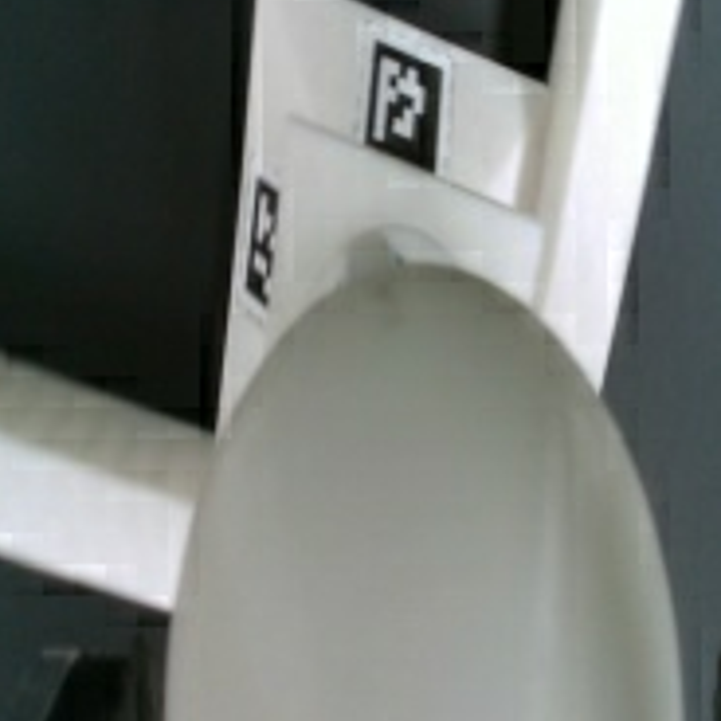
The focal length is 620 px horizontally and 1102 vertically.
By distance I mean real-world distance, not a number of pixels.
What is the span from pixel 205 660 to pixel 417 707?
0.025 metres

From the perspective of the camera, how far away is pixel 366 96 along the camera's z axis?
6.69 inches

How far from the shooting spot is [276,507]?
71 mm

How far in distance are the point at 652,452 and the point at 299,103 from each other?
0.451ft

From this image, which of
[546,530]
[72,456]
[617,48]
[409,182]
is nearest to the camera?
[546,530]

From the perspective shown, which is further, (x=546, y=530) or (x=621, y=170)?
(x=621, y=170)

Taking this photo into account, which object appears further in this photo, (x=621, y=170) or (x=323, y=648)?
(x=621, y=170)

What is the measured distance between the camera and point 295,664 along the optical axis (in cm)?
6.6

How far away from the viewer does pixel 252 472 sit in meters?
0.074

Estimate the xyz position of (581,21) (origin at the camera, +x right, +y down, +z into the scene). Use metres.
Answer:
(0.061, -0.052, 0.168)

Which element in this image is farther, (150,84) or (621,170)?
(150,84)

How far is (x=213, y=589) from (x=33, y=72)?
15.1cm

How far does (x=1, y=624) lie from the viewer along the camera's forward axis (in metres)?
0.218

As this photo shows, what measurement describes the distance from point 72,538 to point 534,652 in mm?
153

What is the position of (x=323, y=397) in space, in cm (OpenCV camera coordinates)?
(-0.4, 0.2, 7.4)

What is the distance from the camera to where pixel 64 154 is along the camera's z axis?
0.624ft

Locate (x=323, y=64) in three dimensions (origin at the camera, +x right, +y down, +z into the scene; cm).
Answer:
(-1.0, -4.5, 17.0)

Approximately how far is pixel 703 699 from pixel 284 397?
219mm

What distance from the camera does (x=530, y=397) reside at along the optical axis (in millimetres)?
70

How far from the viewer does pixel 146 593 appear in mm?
183

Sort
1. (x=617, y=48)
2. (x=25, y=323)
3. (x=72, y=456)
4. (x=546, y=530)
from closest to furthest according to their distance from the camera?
(x=546, y=530) < (x=617, y=48) < (x=72, y=456) < (x=25, y=323)

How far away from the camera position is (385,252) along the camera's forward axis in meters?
0.128

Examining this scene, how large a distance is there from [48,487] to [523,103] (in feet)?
0.481
